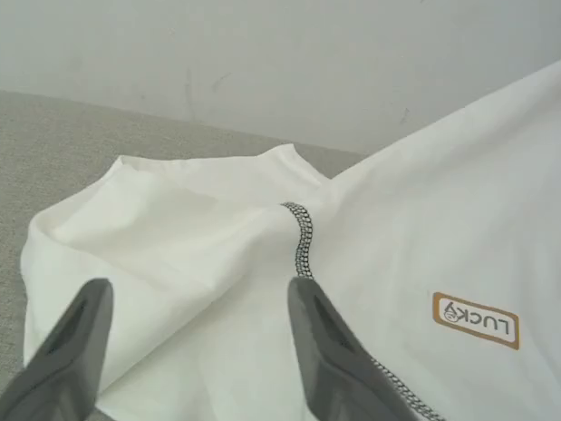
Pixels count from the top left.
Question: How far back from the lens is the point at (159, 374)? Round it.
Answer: Seen from the camera, the point at (159, 374) lies at a depth of 18 cm.

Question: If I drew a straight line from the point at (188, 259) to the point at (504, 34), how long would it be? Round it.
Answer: A string stretched from the point at (188, 259) to the point at (504, 34) would measure 47 cm.

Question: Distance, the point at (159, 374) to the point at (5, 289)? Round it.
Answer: A string stretched from the point at (159, 374) to the point at (5, 289) would measure 9 cm.

